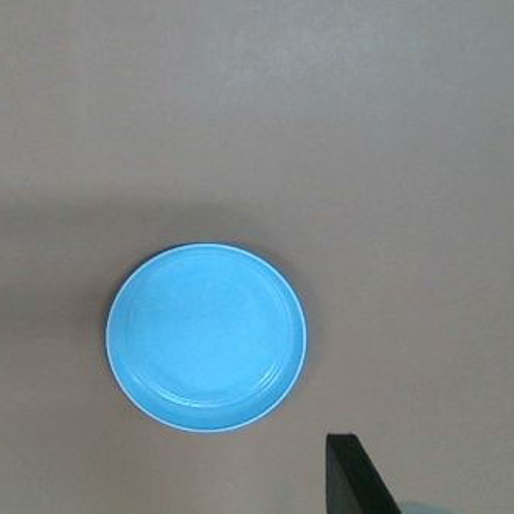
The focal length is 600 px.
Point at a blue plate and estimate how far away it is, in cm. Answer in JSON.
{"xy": [208, 339], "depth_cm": 61.6}
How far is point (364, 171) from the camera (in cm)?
58.3
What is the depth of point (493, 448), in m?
0.636
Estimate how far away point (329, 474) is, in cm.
14.8
